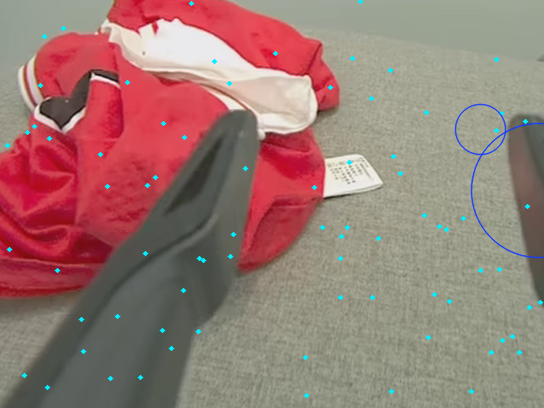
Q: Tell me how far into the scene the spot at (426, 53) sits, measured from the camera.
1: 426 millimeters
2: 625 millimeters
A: 1
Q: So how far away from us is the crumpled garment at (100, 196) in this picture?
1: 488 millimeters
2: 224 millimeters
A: 2
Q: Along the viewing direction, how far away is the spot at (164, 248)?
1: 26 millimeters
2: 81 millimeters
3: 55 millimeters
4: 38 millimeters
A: 2
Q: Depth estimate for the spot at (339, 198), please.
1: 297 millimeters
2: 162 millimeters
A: 1
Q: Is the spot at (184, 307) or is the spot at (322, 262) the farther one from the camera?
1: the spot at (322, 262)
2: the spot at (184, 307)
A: 1
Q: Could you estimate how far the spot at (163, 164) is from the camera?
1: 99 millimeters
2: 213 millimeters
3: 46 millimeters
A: 2
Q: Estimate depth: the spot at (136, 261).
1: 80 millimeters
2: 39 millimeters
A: 1
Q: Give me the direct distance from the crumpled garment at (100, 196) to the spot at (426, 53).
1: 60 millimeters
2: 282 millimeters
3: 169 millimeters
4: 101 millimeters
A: 2
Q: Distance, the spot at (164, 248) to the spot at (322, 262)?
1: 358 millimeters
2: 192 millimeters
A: 2
